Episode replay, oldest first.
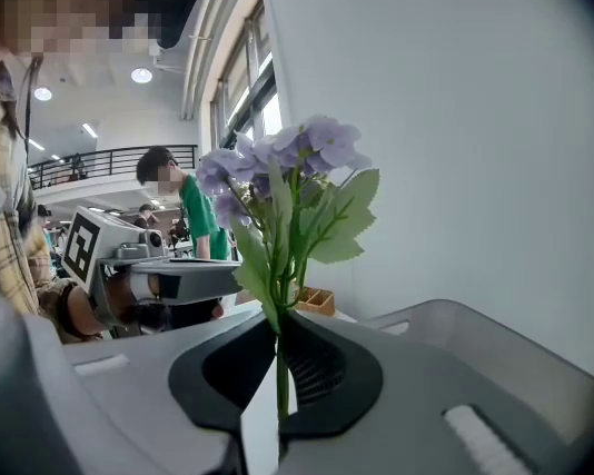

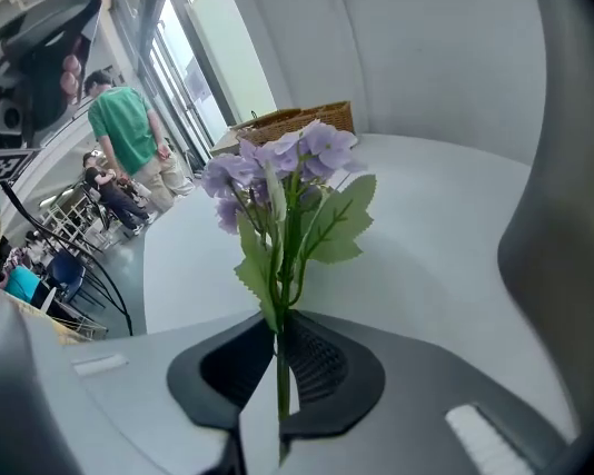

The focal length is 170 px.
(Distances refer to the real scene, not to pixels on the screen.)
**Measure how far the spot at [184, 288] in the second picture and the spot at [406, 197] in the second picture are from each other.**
33 centimetres

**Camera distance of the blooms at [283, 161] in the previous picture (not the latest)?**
10 centimetres

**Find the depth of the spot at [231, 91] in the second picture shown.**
107 centimetres

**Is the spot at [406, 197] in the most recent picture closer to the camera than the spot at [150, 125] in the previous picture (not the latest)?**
Yes

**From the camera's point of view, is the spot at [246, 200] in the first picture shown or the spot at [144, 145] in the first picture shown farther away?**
The spot at [144, 145] in the first picture shown

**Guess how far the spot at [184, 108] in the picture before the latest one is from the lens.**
367 centimetres

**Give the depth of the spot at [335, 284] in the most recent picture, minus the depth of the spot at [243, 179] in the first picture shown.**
5 centimetres

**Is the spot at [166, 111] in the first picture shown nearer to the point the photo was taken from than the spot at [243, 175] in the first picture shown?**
No

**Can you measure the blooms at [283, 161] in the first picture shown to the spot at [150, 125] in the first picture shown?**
629 centimetres

